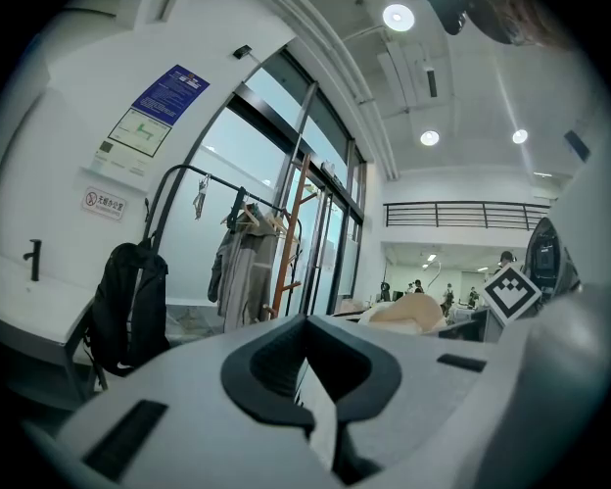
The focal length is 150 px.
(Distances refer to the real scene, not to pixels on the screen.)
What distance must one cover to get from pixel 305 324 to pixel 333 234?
252.2 centimetres

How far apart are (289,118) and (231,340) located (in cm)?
229.0

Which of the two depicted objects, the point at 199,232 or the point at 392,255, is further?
the point at 392,255

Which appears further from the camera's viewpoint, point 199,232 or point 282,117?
point 282,117

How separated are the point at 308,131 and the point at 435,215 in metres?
4.231

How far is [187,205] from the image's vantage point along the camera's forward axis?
2.910 ft

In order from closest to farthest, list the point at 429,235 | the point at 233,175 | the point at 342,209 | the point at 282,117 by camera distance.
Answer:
1. the point at 233,175
2. the point at 282,117
3. the point at 342,209
4. the point at 429,235

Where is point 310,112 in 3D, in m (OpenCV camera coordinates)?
(0.094, -2.253, 2.014)

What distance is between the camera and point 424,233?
3.625 meters

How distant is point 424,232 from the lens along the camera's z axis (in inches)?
142.94

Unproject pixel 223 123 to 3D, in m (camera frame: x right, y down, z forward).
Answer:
(-0.754, -1.117, 1.033)

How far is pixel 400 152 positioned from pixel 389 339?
18.880ft

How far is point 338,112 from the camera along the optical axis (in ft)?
8.682

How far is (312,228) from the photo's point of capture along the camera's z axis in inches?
81.41

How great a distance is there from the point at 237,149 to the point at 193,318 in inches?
64.36

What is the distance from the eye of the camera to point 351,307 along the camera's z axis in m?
2.408

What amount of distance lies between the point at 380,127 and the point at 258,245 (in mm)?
4213

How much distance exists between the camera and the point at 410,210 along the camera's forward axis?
3961 millimetres

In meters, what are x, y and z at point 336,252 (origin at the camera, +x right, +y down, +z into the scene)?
(0.568, 0.144, 2.682)

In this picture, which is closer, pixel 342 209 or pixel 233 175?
pixel 233 175

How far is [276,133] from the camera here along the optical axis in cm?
145.3

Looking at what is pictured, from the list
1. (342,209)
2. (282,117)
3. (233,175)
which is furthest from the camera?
(342,209)

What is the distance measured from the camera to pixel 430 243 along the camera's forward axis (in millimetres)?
3474
